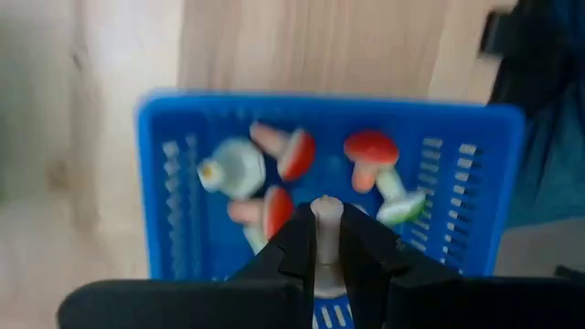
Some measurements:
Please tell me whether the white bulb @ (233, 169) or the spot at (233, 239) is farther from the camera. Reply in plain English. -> The more distant is the spot at (233, 239).
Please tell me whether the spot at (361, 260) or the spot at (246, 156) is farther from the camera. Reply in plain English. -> The more distant is the spot at (246, 156).
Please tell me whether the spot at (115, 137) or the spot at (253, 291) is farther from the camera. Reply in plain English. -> The more distant is the spot at (115, 137).
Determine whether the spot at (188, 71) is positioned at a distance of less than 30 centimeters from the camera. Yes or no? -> yes
